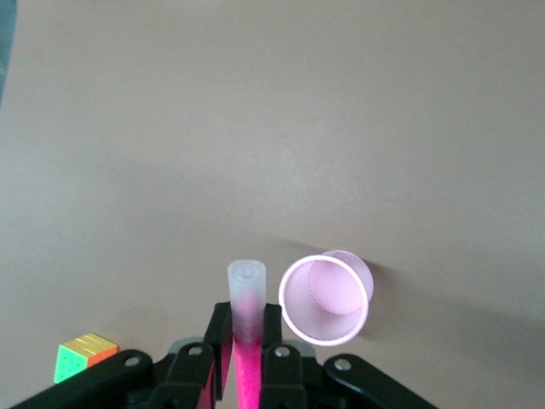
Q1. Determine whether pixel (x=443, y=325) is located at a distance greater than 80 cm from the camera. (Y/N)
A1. N

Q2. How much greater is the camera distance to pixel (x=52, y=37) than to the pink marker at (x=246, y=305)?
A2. 48.8 cm

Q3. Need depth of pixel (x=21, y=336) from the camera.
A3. 64.8 cm

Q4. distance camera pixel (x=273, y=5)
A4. 48.1 cm

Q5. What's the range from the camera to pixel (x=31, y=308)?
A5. 64.0 cm

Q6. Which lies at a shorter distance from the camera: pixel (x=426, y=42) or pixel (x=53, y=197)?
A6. pixel (x=426, y=42)

